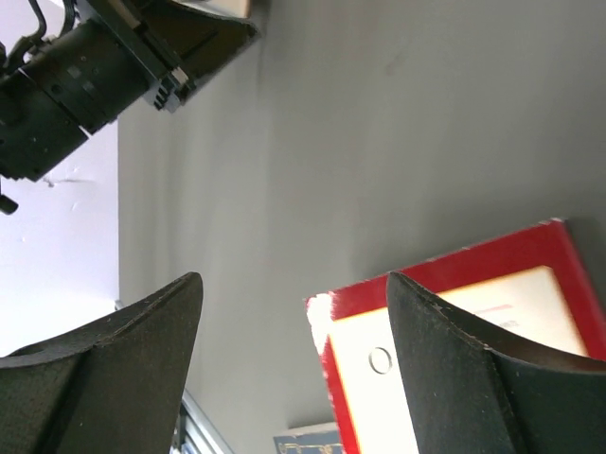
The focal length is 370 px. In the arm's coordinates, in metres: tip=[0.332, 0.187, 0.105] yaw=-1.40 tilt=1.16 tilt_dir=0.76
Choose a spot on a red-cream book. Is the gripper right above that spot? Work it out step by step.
Red-cream book: pixel (523, 281)
Where the gripper would land: (423, 266)
Offset right in the image ≈ 0.058 m
Offset up in the image ≈ -0.001 m
Image right, in the arm's axes = (cos(yaw), sin(yaw)) = (cos(-1.40), sin(-1.40)) = (0.170, -0.985)
Image up, in the arm's axes = (-sin(yaw), cos(yaw)) = (0.985, 0.170)
Move = offset right × image right + offset up × image up = 0.058 × (0.170, -0.985) + (-0.001) × (0.985, 0.170) = (0.009, -0.057) m
New position = tip + move = (0.332, 0.187) + (0.009, -0.057) = (0.341, 0.130) m
Distance to move = √(0.009² + (-0.057)²) = 0.058 m
Lined up (within 0.02 m)? 0.058 ≥ 0.02, so no
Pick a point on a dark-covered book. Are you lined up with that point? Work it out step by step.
Dark-covered book: pixel (320, 439)
Where the gripper would land: (423, 266)
Offset right in the image ≈ -0.073 m
Offset up in the image ≈ -0.127 m
Image right, in the arm's axes = (cos(yaw), sin(yaw)) = (cos(-1.40), sin(-1.40)) = (0.170, -0.985)
Image up, in the arm's axes = (-sin(yaw), cos(yaw)) = (0.985, 0.170)
Move = offset right × image right + offset up × image up = -0.073 × (0.170, -0.985) + (-0.127) × (0.985, 0.170) = (-0.138, 0.050) m
New position = tip + move = (0.332, 0.187) + (-0.138, 0.050) = (0.194, 0.237) m
Distance to move = √((-0.138)² + 0.050²) = 0.147 m
Lined up (within 0.02 m)? 0.147 ≥ 0.02, so no
